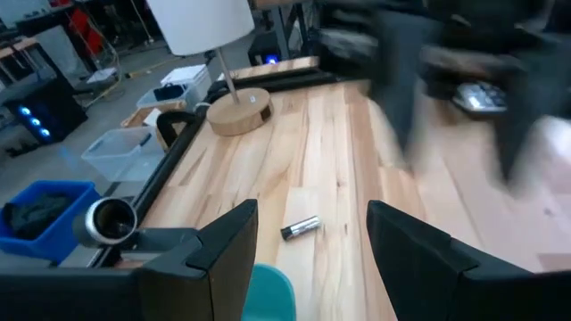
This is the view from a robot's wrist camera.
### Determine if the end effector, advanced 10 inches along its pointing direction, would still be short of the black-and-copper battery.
No.

